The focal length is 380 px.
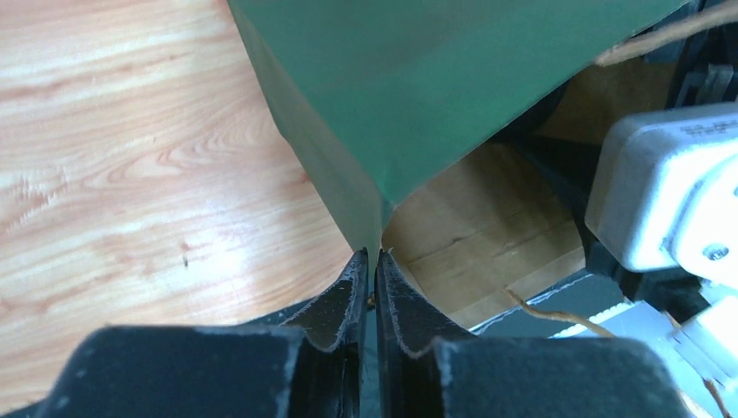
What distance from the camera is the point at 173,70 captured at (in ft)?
1.083

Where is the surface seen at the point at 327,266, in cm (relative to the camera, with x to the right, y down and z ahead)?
(-4.9, 5.5, 38.0)

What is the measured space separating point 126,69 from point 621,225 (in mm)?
379

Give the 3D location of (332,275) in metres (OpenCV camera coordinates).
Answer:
(-0.044, 0.064, 0.383)

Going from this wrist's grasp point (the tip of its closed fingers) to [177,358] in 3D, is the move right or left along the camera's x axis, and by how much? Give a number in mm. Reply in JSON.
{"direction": "left", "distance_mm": 16}

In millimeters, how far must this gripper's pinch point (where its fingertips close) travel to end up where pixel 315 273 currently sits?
240

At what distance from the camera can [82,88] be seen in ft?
1.029

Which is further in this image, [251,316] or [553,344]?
[251,316]

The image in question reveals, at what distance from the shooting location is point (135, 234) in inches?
13.12

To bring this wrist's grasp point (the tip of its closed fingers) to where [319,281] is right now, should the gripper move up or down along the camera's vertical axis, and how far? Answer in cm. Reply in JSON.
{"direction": "down", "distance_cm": 5.2}

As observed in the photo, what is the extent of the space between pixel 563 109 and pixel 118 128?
36.1 cm

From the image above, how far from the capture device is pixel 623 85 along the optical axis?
0.776ft

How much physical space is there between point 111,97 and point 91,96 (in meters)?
0.015

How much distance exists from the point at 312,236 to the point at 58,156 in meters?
0.225

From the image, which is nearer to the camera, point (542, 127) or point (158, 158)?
point (542, 127)

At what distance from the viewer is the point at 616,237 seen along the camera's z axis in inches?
4.47

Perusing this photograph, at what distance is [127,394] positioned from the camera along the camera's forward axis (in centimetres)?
3.0

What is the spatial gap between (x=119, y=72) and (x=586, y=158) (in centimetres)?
37.3

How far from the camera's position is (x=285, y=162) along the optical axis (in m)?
0.361

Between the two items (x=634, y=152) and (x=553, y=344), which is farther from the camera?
(x=634, y=152)

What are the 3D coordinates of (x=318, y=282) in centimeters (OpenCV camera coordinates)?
(-5.8, 7.1, 37.9)

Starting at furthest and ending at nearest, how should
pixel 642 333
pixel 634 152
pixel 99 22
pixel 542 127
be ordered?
pixel 642 333
pixel 99 22
pixel 542 127
pixel 634 152

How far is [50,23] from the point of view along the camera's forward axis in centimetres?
30.5

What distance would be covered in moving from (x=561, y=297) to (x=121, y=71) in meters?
0.514

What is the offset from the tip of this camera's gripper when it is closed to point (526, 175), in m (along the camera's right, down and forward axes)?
(0.118, -0.046, 0.141)

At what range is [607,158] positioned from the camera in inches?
4.47

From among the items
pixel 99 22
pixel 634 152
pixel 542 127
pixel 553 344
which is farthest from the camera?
pixel 99 22
